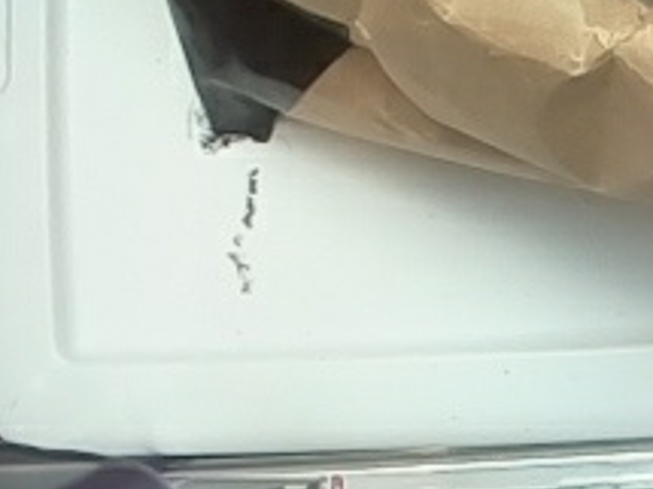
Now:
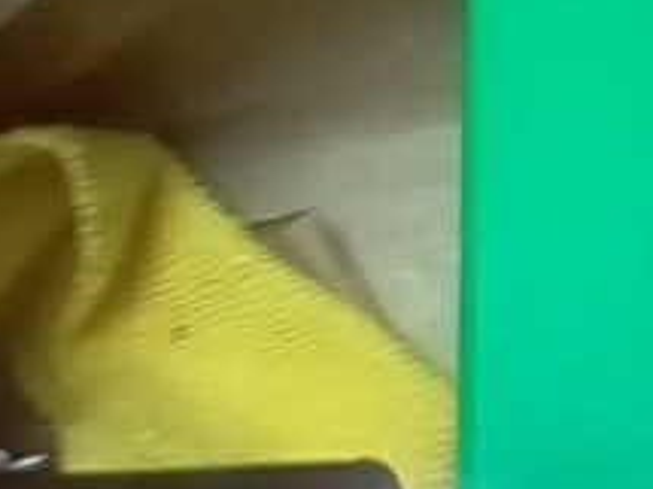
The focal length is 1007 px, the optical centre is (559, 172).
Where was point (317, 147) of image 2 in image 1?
out of view
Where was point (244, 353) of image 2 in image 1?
out of view
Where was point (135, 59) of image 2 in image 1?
out of view
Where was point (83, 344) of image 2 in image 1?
out of view
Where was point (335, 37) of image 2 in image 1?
out of view
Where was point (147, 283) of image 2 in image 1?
out of view
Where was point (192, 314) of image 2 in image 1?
out of view
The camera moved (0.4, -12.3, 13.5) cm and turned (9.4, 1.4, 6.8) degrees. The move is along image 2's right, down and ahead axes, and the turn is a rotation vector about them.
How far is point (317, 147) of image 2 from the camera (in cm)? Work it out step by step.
In image 1: out of view, so can't triangulate
Depth by eye ≈ 19.5 cm
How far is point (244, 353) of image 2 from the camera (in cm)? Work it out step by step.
In image 1: out of view, so can't triangulate
Depth by eye ≈ 17.2 cm
